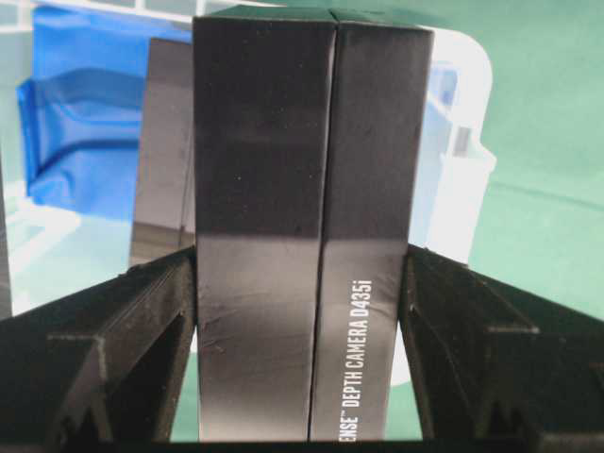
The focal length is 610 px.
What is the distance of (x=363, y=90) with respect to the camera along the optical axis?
0.127 meters

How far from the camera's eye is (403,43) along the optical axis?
0.124m

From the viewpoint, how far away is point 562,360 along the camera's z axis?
84 millimetres

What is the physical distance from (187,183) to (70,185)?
16.9 centimetres

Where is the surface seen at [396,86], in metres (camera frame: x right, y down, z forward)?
(0.020, -0.031, 0.128)

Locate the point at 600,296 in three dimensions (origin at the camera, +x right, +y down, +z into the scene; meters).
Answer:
(0.238, 0.049, 0.483)

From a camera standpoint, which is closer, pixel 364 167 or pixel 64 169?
pixel 364 167

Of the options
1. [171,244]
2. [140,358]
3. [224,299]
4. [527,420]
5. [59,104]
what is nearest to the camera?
[527,420]

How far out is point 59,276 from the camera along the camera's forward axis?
528 mm

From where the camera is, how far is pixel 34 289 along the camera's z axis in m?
0.534

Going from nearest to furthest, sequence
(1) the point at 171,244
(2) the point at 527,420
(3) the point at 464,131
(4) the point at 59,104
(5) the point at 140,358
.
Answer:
(2) the point at 527,420 → (5) the point at 140,358 → (3) the point at 464,131 → (1) the point at 171,244 → (4) the point at 59,104

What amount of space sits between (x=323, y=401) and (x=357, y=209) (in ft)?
0.181

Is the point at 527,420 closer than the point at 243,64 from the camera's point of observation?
Yes

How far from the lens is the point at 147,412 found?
12.0 centimetres

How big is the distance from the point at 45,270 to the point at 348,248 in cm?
45.1

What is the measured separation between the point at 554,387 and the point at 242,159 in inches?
3.04

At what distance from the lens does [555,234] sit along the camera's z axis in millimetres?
472

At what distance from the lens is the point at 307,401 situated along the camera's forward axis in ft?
0.523

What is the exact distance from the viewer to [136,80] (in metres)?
0.464

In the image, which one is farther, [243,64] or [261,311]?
[261,311]

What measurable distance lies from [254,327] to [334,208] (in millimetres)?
37

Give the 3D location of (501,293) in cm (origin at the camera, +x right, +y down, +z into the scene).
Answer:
(3.7, 1.1, 11.2)
